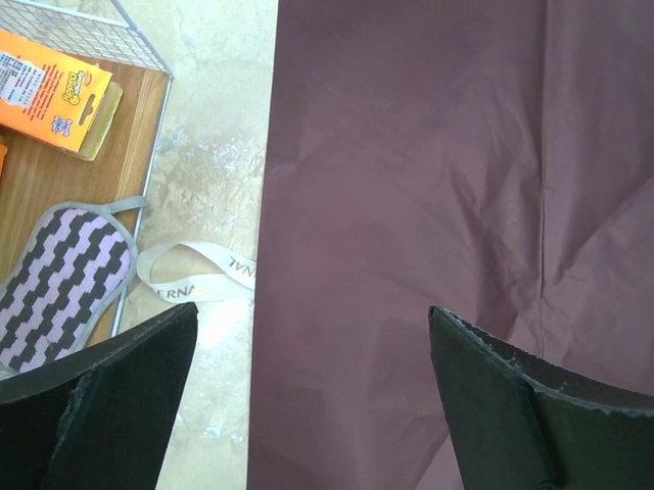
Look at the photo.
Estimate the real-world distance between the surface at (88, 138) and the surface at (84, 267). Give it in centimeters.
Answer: It comes to 11.0 centimeters.
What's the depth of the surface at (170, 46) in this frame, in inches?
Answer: It's about 15.0 inches away.
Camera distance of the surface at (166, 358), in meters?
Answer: The surface at (166, 358) sits about 0.118 meters away.
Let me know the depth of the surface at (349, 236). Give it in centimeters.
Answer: About 37.4 centimeters.
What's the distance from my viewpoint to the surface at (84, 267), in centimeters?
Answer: Maybe 33.1 centimeters.
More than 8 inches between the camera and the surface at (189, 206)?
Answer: Yes.
